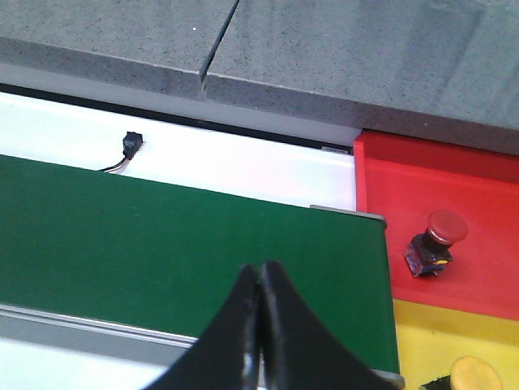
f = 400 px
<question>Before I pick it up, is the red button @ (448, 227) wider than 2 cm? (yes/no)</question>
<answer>yes</answer>
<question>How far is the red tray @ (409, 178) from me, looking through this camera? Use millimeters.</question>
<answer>548 mm</answer>
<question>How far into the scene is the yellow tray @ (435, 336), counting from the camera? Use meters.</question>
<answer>0.396 m</answer>
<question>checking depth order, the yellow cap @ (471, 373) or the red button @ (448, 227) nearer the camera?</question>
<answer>the yellow cap</answer>
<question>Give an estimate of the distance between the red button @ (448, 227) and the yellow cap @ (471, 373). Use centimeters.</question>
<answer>14.1 cm</answer>
